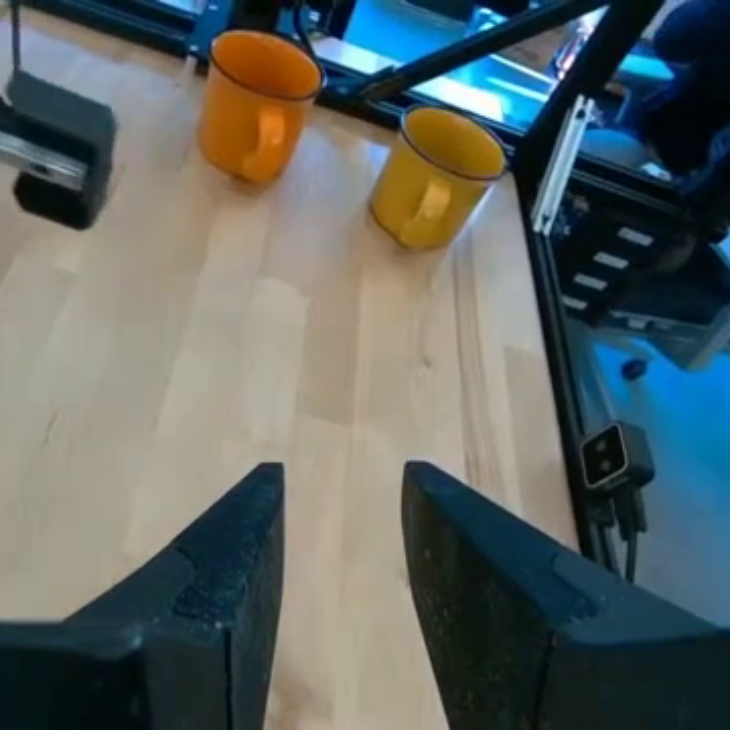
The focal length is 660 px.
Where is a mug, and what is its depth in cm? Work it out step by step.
Pixel: (420, 205)
Edge pixels: (388, 230), (473, 119)
Span in pixels = √((473 − 388)² + (230 − 119)²) = 140 px
Actual span ≈ 13.8 cm
Distance from the camera = focal length × actual span ÷ span in pixels = 660 × 13.8 ÷ 140 = 65.1 cm
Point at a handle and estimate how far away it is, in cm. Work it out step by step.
Pixel: (262, 163)
Edge pixels: (257, 181), (279, 107)
Span in pixels = √((279 − 257)² + (181 − 107)²) = 77 px
Actual span ≈ 7.3 cm
Distance from the camera = focal length × actual span ÷ span in pixels = 660 × 7.3 ÷ 77 = 62.6 cm
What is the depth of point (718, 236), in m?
0.832
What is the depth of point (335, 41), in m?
0.838
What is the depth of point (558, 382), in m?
0.591
